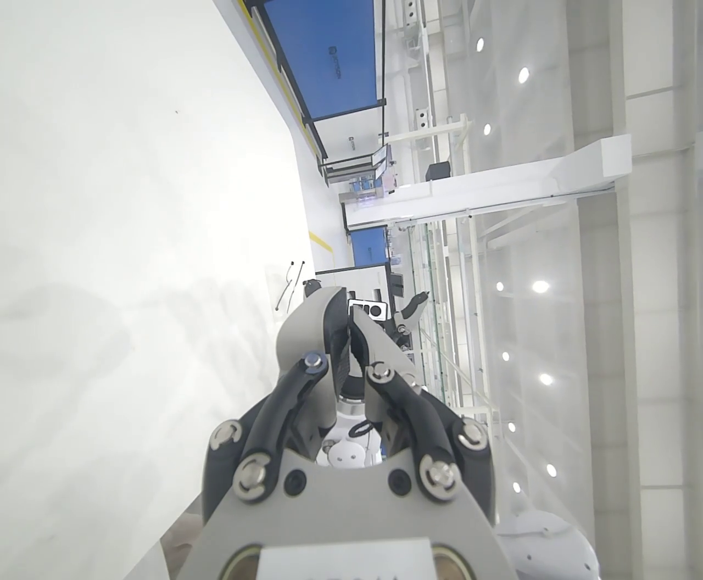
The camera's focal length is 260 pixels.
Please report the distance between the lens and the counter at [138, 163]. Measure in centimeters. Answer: ~19.4 cm
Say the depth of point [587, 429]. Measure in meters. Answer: ~3.122 m
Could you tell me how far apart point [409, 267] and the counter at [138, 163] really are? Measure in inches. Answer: ~211.8 in
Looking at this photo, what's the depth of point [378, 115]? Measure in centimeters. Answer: ~278.8 cm
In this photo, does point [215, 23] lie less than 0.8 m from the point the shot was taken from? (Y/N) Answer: Y
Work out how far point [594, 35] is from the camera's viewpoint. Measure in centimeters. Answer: ~246.5 cm
